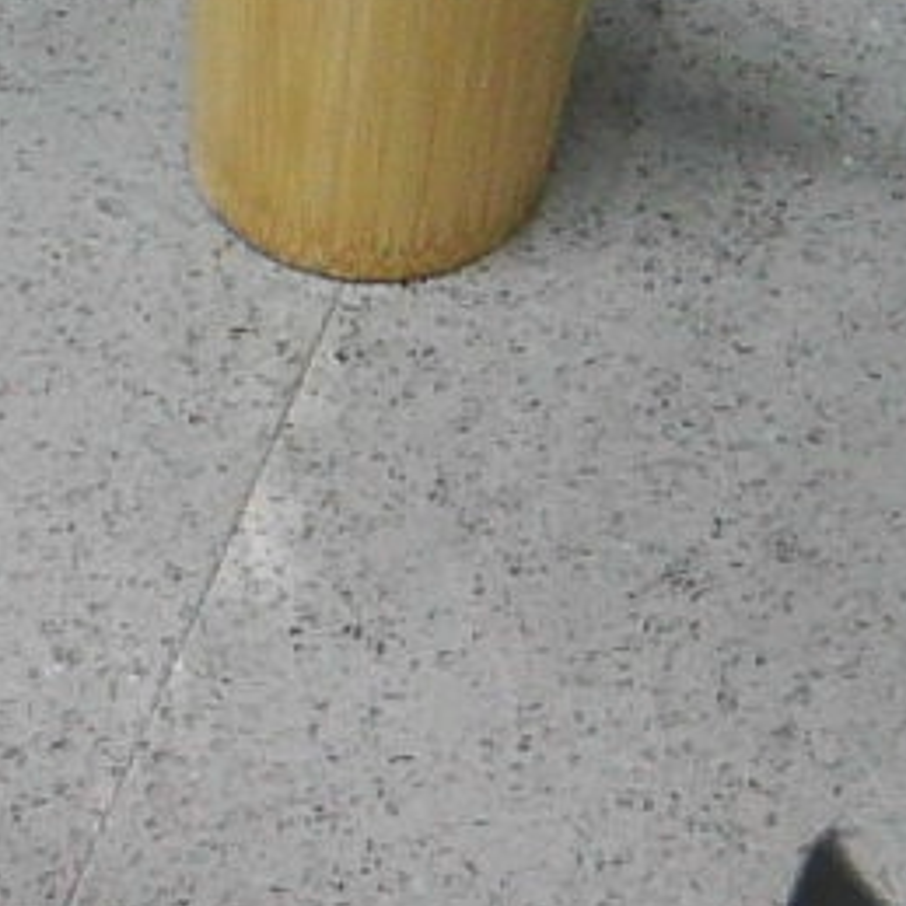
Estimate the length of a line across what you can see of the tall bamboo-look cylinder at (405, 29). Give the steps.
Real span ≈ 7.4 cm
Edges: (194, 29), (578, 29)
Apparent span = 578 − 194 = 384 px
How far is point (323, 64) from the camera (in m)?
0.321
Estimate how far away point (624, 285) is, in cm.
37.0
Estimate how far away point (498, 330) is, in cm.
36.2
